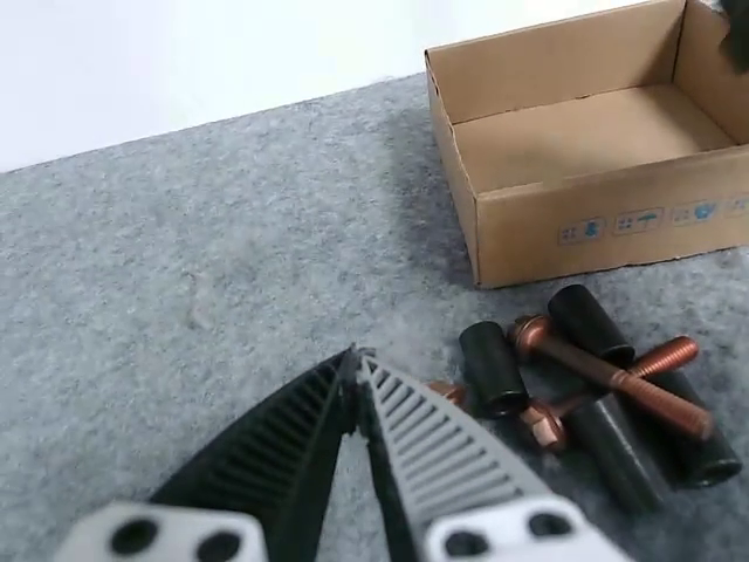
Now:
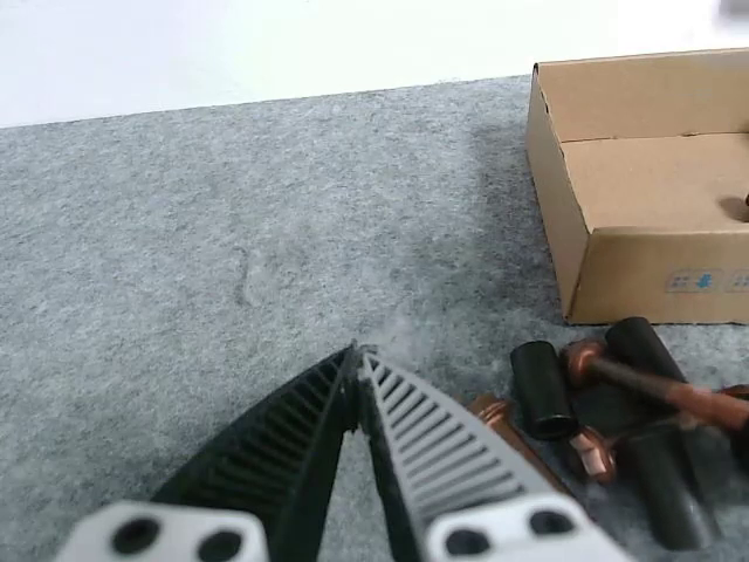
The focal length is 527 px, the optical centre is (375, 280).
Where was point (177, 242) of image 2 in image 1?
[126, 276]
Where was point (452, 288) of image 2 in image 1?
[399, 283]
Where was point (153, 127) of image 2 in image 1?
[95, 164]
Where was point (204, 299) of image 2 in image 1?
[156, 328]
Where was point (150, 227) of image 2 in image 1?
[98, 265]
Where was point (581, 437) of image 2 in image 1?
[530, 410]
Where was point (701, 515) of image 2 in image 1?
[652, 470]
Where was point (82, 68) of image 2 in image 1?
[15, 116]
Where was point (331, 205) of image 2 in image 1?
[276, 218]
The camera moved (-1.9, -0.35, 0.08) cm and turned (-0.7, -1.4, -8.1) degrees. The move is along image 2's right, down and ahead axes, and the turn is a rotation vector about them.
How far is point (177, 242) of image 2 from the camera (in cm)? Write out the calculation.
Same point in image 1: (126, 276)
Lens distortion: small
With the camera's turn undone = (126, 276) rotated by (0.7, 1.4, 8.1) degrees = (145, 236)
Shift in x = 145 − 177 = -32 px
Pixels from centre = 145 − 375 = -230 px
Depth = (focal length × move right − pixels from centre × move ahead) / shift = (527 × (-1.9) − (-230) × 0.08) / (-32) = (-1001.3 − (-18.4)) / (-32) = -982.9 / (-32) = 30.7 cm
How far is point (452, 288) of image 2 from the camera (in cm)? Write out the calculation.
Same point in image 1: (399, 283)
Lens distortion: small
With the camera's turn undone = (399, 283) rotated by (0.7, 1.4, 8.1) degrees = (412, 281)
Shift in x = 412 − 452 = -40 px
Pixels from centre = 412 − 375 = 37 px
Depth = (focal length × move right − pixels from centre × move ahead) / shift = (527 × (-1.9) − 37 × 0.08) / (-40) = (-1001.3 − 2.96) / (-40) = -1004.26 / (-40) = 25.1 cm
